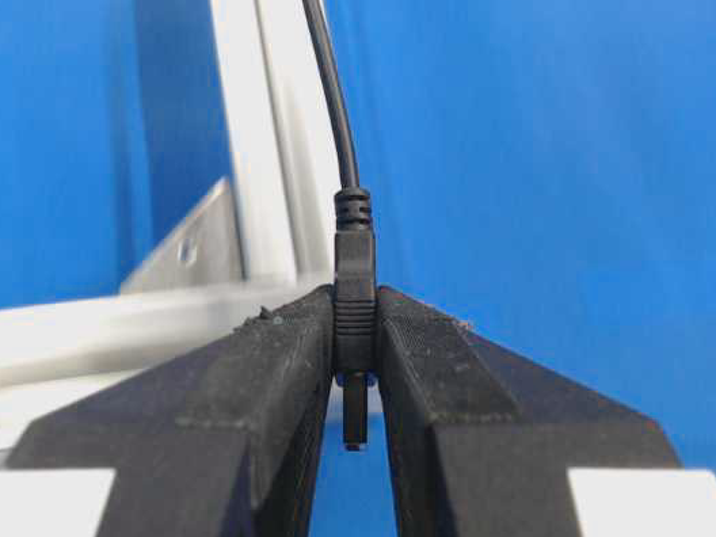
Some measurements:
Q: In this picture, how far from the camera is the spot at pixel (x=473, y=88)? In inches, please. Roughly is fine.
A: 11 inches.
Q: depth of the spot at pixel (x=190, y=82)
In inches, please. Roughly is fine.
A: 10 inches.
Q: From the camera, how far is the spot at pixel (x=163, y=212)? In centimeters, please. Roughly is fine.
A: 24 centimeters.
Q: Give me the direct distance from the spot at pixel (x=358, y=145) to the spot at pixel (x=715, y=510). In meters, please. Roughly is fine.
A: 0.20 meters.
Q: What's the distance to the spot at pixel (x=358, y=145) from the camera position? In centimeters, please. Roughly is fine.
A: 26 centimeters.
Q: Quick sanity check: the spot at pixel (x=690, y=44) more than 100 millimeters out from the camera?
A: Yep.
